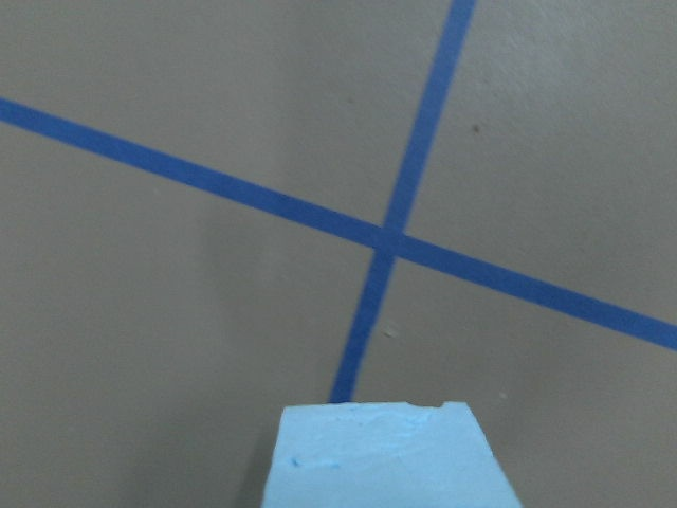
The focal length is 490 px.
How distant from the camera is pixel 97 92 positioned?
0.223 meters

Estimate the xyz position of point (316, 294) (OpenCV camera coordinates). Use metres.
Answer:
(-0.010, 0.019, 0.218)

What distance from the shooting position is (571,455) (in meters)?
0.212

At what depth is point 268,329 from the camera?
0.220 meters

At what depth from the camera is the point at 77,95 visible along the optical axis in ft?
0.729

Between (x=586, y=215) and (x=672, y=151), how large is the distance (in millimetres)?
44

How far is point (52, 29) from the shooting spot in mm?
221

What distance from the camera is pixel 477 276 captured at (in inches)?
8.39

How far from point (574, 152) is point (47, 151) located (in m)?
0.236

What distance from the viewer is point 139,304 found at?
224 millimetres

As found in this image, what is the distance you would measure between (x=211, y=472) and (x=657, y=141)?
245 mm

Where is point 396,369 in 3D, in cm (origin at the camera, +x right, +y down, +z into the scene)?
(2.5, 5.2, 21.6)

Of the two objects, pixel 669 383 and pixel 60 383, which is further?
pixel 60 383

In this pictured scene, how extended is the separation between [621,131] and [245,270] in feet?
0.567

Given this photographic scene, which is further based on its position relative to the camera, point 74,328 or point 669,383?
point 74,328

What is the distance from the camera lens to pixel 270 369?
220 mm

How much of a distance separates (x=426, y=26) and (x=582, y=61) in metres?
0.068

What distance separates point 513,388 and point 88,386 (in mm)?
194

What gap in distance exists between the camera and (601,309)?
21.1cm

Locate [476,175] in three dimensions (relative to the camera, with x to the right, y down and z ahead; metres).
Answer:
(0.060, -0.033, 0.211)
